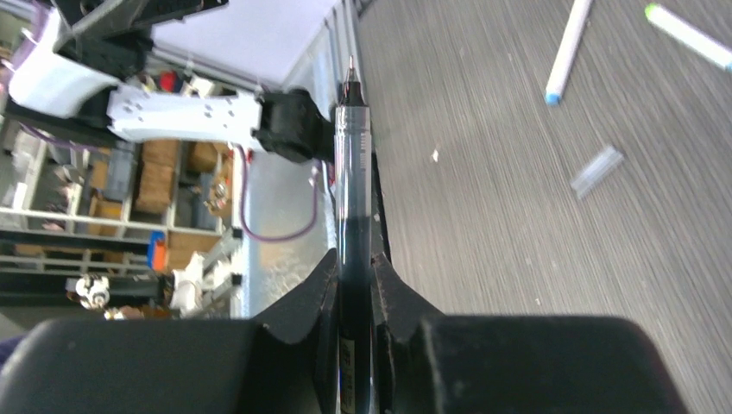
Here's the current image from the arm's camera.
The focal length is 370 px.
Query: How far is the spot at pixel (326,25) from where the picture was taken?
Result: approximately 72.3 centimeters
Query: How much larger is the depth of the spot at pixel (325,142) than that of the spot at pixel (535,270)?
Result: approximately 21.3 centimeters
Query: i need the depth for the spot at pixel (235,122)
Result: approximately 47.3 centimeters
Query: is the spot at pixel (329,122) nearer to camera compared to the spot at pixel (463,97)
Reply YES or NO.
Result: NO
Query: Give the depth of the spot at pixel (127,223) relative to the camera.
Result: approximately 342.8 centimeters
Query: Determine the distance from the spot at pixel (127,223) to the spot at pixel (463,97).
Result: approximately 378.7 centimeters
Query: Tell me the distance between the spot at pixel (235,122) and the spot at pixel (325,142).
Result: approximately 12.5 centimeters
